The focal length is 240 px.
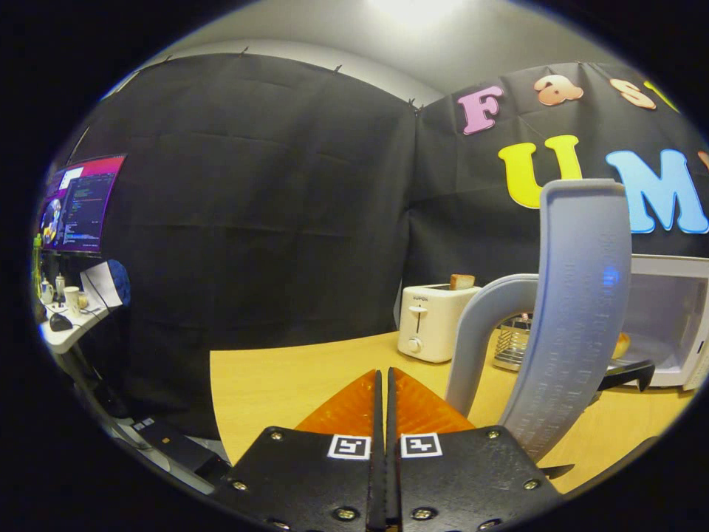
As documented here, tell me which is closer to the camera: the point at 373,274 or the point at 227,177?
the point at 227,177

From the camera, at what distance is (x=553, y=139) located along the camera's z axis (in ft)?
1.554

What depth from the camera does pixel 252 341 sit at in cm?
73.2

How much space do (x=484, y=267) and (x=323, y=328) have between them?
61.2 centimetres

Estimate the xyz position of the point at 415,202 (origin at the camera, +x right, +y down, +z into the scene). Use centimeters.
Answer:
(26.0, -32.5, 100.6)

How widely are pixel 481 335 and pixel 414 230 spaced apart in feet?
3.007

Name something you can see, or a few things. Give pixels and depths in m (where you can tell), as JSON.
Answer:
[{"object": "microwave", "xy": [675, 318]}, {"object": "grey ribbed strip", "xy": [575, 318]}, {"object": "table", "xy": [276, 384], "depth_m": 0.310}]

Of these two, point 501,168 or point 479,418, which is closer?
point 479,418

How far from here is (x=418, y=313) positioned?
423 millimetres

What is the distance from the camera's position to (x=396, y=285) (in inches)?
38.32

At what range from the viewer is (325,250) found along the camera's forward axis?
2.776 ft

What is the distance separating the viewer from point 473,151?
30.70 inches

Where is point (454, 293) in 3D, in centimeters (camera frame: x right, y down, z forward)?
(17.9, 5.7, 40.7)

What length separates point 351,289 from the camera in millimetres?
890

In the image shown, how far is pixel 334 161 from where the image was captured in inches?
33.68

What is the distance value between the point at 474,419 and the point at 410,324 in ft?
0.790

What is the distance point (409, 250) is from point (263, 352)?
29.71 inches
